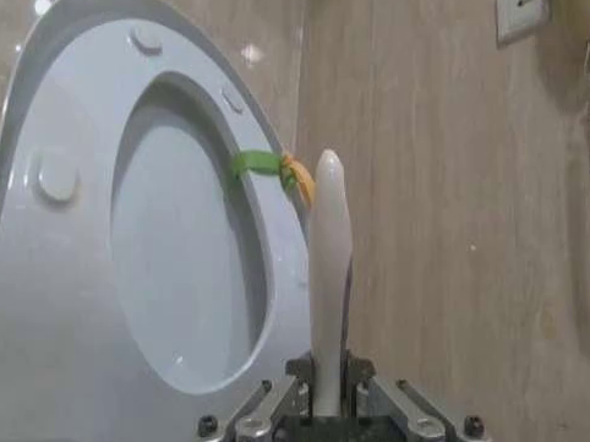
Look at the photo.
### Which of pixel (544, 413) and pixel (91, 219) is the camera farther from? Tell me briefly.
I'd go with pixel (544, 413).

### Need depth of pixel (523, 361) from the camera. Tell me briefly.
Its depth is about 24.9 inches.

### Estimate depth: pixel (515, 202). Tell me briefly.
About 27.4 inches.

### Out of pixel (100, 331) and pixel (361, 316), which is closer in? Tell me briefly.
Should be pixel (100, 331).

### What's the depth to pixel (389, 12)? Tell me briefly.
Maybe 39.6 inches.

